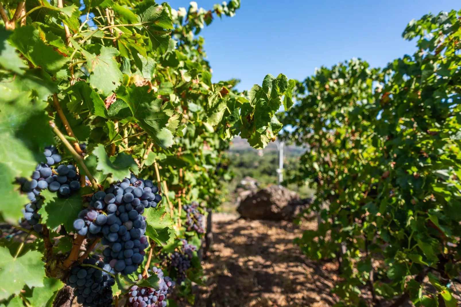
Please determine how far apart the rock at [273, 205] and the green grape leaf at [151, 114] are. Measure in meters. Round it. -> ~4.2 metres
For this image, determine the depth of the green grape leaf at [151, 114]. Measure in meters. Round it. -> ~0.5 metres
Need the farther of the rock at [273, 205] and pixel [404, 262] from the camera. -> the rock at [273, 205]
Estimate the distance from the camera to pixel [41, 118]. Measure in meters. Round it. -> ~0.3 metres
Looking at this photo, what's the depth of pixel [252, 212] in meters? Round it. -> ~4.6 metres
From where this photo was taken, how far away is pixel [271, 198] in meters? Round it. -> ~4.5 metres
